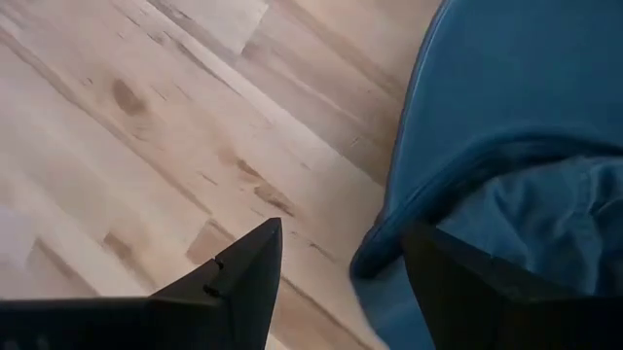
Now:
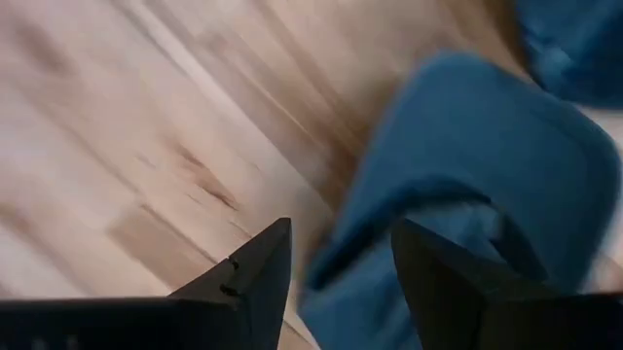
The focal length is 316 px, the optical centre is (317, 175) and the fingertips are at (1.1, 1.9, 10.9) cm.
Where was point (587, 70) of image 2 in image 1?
out of view
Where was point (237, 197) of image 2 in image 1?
[293, 203]
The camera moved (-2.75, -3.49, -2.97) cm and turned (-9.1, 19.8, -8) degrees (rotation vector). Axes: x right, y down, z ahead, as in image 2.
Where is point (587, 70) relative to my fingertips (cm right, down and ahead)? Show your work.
Match in image 1: out of view, so can't triangulate
Depth by eye ≈ 18.2 cm
Right of the camera ≈ 15.8 cm
Down from the camera ≈ -6.1 cm
From the fingertips = (right, down, depth) - fingertips = (15.8, -6.1, 18.2) - (1.1, 1.9, 10.9) = (14.7, -8.0, 7.3) cm
Would closing now pinch that exact spot? no
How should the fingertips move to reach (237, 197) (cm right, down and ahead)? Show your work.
Match in image 1: (293, 203)
Lens distortion: small
With the camera's turn undone = (293, 203) rotated by (9.1, -19.8, 8) degrees = (175, 140)
Shift in x = 175 - 237 = -62 px
Pixels from centre = 175 - 317 = -142 px
Depth = (focal length × move right - pixels from centre × move ahead) / shift = (316 × (-2.75) - (-142) × (-2.97)) / (-62) = (-869 - 421.74) / (-62) = -1290.74 / (-62) = 20.8 cm
Right of the camera = (x - centre x) × depth / focal length = (237 - 317) × 20.8 / 316 = -5.3 cm
Down from the camera = (y - centre y) × depth / focal length = (197 - 175) × 20.8 / 316 = 1.4 cm
From the fingertips = (right, down, depth) - fingertips = (-5.3, 1.4, 20.8) - (1.1, 1.9, 10.9) = (-6.4, -0.5, 9.9) cm
Would closing now pinch that exact spot? no
